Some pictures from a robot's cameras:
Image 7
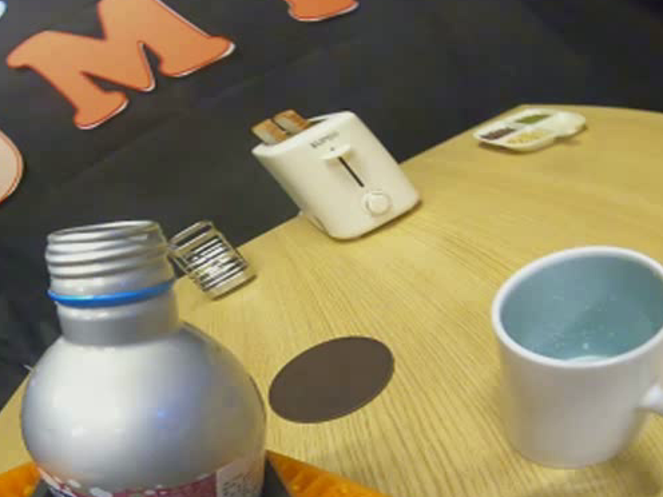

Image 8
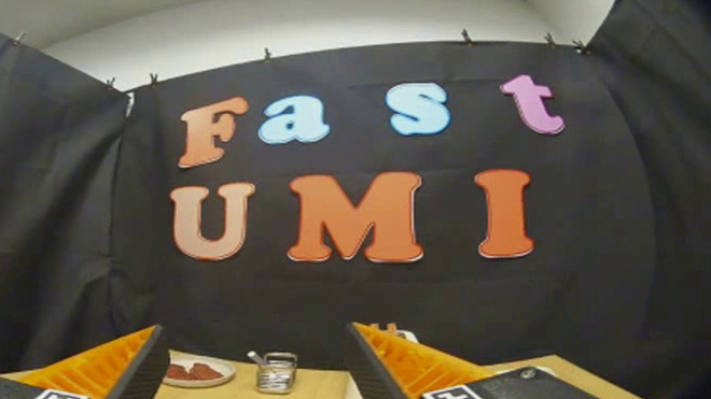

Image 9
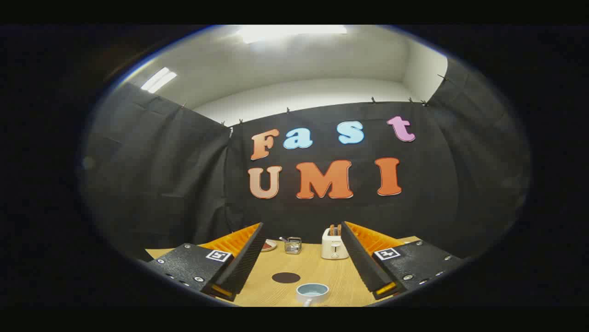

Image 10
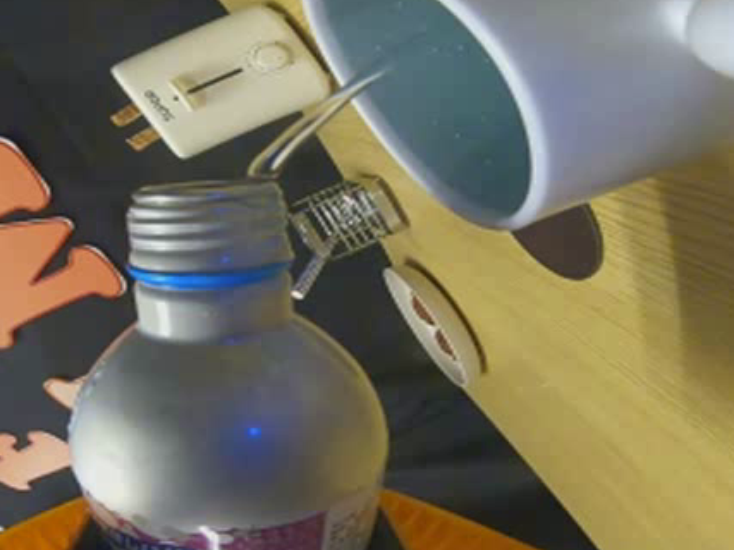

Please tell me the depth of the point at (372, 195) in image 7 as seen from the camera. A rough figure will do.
I'd say 500 millimetres.
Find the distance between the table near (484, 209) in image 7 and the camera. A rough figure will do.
Its depth is about 437 millimetres.
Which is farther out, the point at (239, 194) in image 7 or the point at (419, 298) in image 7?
That would be the point at (239, 194) in image 7.
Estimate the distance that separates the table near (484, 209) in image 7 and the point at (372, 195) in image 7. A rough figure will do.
Looks like 132 millimetres.
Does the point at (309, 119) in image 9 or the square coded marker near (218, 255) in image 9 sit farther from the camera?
the point at (309, 119) in image 9
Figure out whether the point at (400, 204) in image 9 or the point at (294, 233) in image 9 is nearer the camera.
That's the point at (400, 204) in image 9.
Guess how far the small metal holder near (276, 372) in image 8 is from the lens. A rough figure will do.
It's 733 millimetres away.
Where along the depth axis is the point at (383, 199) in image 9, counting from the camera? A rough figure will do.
The depth is 831 millimetres.
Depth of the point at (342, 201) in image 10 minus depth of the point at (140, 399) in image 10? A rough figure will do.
It's 512 millimetres farther away.
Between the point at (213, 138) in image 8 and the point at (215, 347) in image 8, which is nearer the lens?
Pretty sure it's the point at (215, 347) in image 8.
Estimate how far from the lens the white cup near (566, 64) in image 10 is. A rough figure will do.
It's roughly 74 millimetres from the lens.
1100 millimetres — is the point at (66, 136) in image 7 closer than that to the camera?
Yes.
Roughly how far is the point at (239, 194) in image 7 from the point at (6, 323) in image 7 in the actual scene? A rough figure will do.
Looks like 672 millimetres.
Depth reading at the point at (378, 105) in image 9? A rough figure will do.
I'd estimate 966 millimetres.
